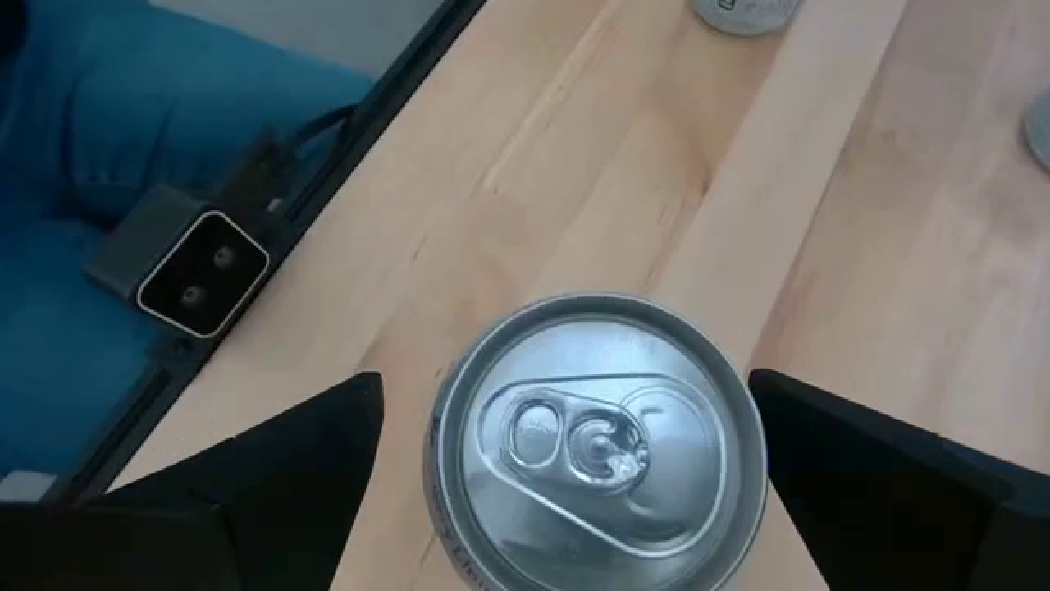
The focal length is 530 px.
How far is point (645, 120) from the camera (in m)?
0.25
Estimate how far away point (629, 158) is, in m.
0.24
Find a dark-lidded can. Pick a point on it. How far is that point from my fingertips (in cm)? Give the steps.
Where the fingertips would meet: pixel (572, 390), depth ≈ 10.9 cm
Dark-lidded can: pixel (596, 462), depth ≈ 8.1 cm
Ahead = object depth − fingertip depth = 8.1 − 10.9 = -2.8 cm
Right of the fingertips ≈ 0.1 cm
Down from the fingertips ≈ 0.6 cm
Total distance = √(ahead² + right² + down²) = √((-2.8)² + 0.1² + 0.6²) = 2.9 cm
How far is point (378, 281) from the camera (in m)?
0.23
